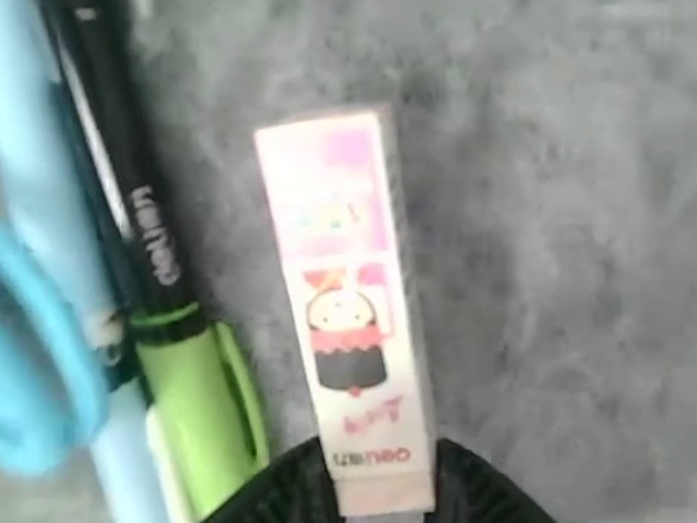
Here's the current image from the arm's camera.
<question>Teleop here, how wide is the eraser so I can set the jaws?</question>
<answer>Roughly 1.8 cm</answer>
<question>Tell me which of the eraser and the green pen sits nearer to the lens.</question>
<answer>The eraser</answer>
